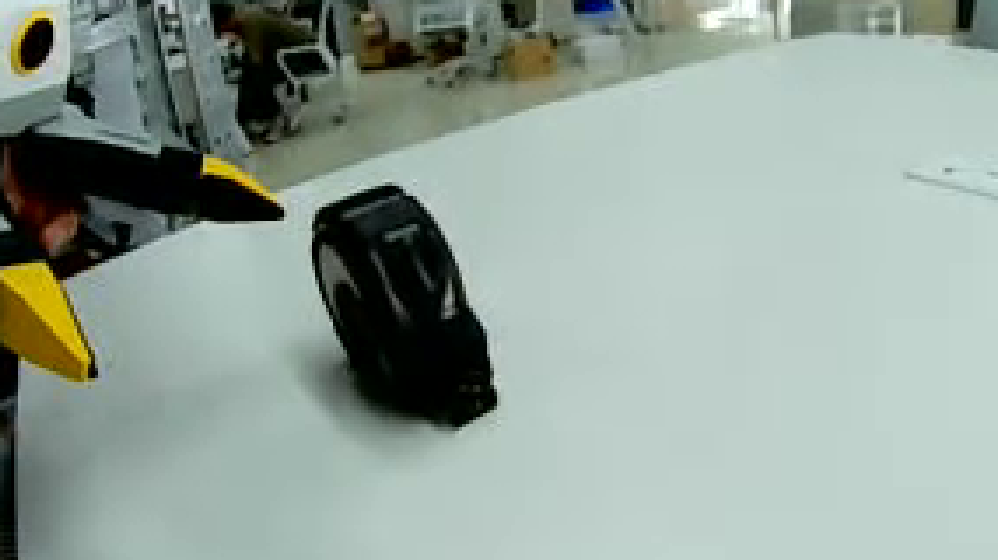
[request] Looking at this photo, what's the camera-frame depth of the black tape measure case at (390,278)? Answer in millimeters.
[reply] About 292 mm from the camera.
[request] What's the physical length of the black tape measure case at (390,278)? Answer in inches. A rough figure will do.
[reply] It comes to about 4 in.
